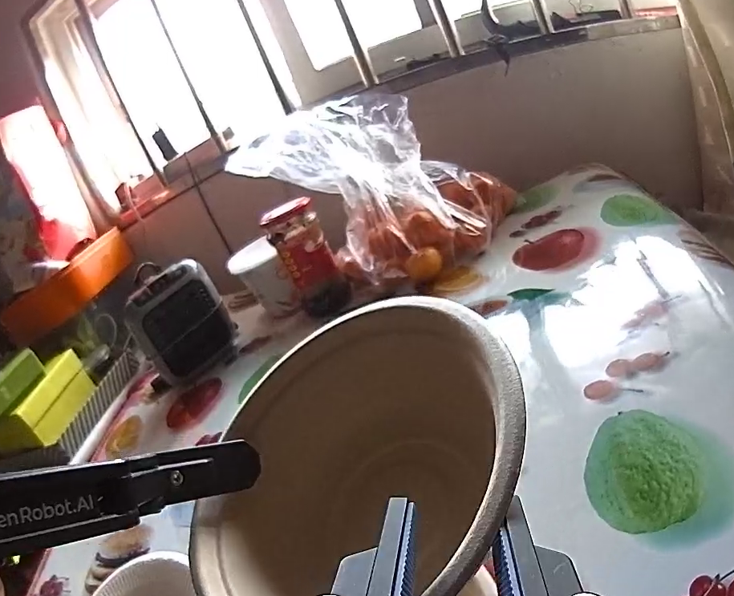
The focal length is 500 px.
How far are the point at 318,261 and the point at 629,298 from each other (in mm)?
342

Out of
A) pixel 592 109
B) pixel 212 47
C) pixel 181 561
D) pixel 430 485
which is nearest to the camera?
pixel 430 485

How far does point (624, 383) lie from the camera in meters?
0.296

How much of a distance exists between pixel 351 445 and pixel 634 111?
2.327ft

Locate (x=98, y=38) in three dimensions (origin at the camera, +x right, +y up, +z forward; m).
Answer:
(-0.515, 0.503, 0.734)

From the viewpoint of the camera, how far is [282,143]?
60.6 cm

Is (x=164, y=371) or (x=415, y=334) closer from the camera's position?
(x=415, y=334)

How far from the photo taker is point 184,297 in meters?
0.576

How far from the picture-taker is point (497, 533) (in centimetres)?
9.7

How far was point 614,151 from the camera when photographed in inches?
26.83

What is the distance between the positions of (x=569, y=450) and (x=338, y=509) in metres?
0.162

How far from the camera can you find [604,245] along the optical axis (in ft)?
1.494

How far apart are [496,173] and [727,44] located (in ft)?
1.329

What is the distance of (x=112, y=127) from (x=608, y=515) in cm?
108.1

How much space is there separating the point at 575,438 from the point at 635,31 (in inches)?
26.13

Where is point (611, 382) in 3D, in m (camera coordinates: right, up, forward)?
(0.165, -0.054, 0.303)

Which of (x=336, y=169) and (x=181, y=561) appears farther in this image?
(x=336, y=169)

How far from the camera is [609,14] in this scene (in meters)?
0.628

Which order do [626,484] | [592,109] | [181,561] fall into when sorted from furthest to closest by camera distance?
[592,109]
[181,561]
[626,484]

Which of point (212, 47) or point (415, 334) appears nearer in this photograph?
point (415, 334)

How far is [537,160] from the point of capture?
713 mm

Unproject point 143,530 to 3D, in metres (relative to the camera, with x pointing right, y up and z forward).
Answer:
(-0.215, -0.201, 0.388)

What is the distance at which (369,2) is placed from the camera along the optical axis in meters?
0.744
